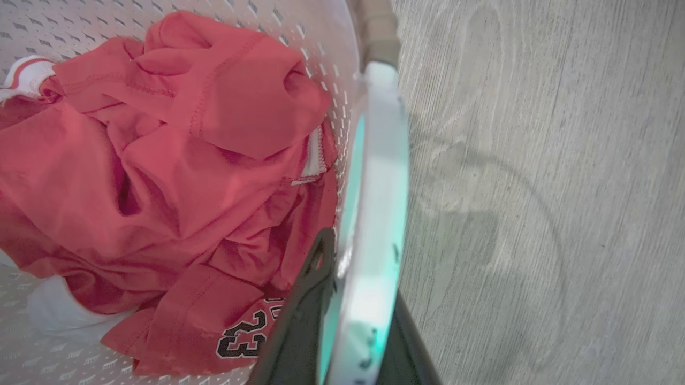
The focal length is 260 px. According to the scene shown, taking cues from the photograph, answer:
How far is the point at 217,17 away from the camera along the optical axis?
0.143m

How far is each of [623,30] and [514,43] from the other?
9.2cm

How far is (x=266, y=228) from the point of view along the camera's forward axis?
17.1cm

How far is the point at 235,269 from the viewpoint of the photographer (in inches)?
6.85

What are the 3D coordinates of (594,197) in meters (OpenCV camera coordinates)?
(0.209, 0.006, 0.210)

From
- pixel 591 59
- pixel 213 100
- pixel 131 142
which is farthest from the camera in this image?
pixel 591 59

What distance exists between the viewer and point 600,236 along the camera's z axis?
0.212 meters

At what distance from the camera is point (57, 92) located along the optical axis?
161 mm

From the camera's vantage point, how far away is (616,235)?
0.211 meters

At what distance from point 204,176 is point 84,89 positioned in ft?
0.280

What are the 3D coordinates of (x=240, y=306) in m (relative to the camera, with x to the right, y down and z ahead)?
(-0.064, 0.074, 0.168)

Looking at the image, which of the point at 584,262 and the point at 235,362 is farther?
the point at 584,262

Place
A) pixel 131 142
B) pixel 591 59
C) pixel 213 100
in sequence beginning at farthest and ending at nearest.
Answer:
pixel 591 59, pixel 131 142, pixel 213 100

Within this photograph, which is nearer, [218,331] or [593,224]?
[218,331]

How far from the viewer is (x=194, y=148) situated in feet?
0.475

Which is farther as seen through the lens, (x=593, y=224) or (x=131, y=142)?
(x=593, y=224)

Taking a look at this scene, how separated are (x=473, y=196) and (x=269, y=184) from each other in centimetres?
16.3

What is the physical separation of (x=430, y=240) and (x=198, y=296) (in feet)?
0.572

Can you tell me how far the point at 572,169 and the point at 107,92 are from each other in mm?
329

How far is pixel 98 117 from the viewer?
0.153m

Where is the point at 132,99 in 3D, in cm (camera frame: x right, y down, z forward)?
(-11.6, -5.1, 14.4)

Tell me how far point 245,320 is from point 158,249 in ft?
0.236

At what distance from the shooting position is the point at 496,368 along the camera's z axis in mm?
226
